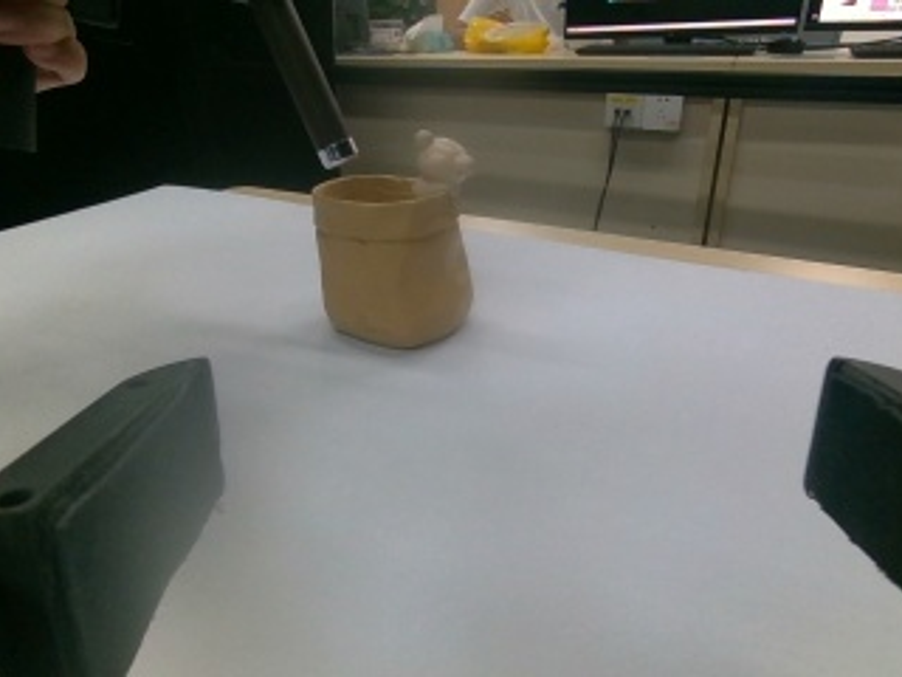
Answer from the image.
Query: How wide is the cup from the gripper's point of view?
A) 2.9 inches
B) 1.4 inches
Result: A
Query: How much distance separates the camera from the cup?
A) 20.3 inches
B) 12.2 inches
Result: B
